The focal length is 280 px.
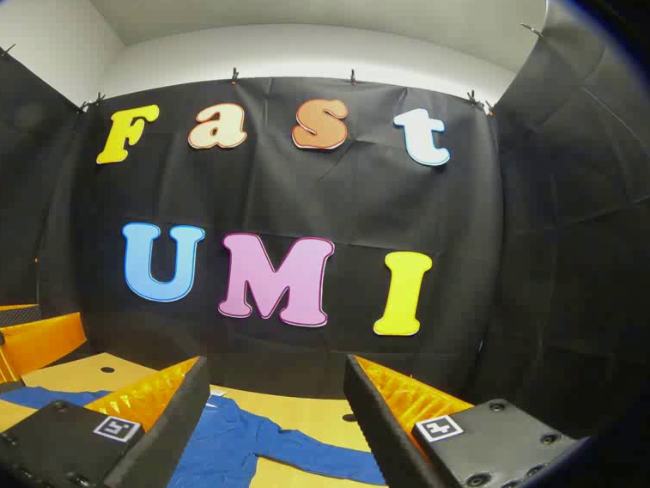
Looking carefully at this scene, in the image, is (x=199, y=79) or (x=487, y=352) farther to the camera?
(x=199, y=79)

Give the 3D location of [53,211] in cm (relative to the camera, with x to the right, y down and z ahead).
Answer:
(-118.3, -16.9, 76.1)

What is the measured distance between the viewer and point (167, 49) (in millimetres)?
1034

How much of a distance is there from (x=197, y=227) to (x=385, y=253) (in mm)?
627

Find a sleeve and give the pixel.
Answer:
(320, 454)

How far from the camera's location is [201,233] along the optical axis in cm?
84.1

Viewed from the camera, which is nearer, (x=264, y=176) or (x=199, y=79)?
(x=264, y=176)

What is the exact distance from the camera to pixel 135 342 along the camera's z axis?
0.795 m

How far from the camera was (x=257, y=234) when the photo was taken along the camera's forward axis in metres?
0.851

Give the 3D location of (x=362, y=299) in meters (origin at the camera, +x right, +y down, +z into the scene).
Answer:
(0.125, 0.199, 0.859)

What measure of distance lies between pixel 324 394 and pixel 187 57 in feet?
6.243

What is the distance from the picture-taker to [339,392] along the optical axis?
2.766 feet

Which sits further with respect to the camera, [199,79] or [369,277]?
[199,79]

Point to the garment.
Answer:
(221, 455)

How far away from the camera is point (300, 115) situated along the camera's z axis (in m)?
0.908

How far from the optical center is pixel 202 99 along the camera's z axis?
2.944 ft

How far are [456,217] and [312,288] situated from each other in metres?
0.575

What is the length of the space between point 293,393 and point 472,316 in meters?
0.708

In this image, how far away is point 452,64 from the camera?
3.481 ft
